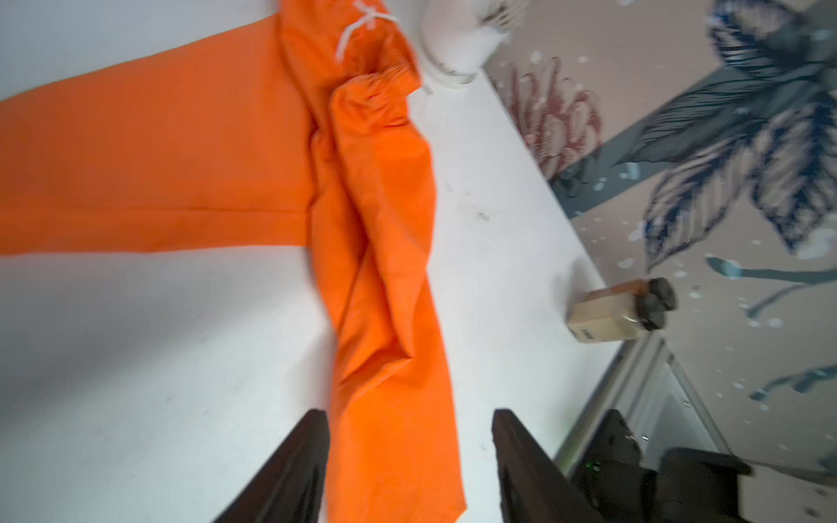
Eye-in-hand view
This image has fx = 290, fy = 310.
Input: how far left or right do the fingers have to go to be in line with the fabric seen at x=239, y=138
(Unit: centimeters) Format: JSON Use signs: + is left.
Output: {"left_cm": 16}
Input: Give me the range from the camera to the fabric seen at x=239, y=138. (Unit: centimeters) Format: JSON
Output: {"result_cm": 28}
